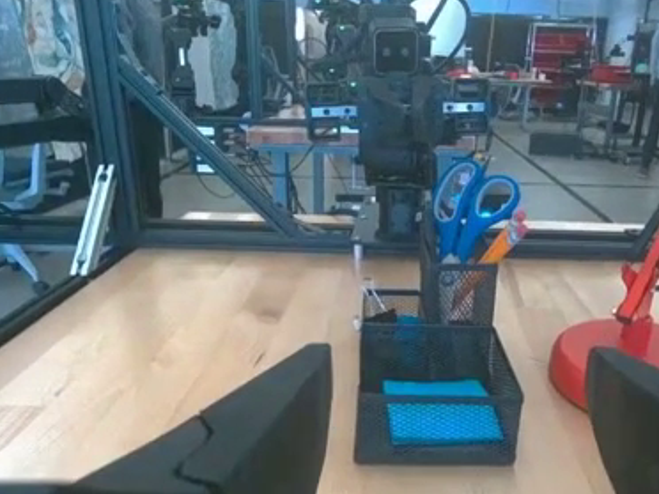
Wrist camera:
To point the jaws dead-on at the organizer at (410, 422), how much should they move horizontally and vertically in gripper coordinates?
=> left: 0.2 inches, down: 6.4 inches
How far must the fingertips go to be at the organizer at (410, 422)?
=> 11.2 inches
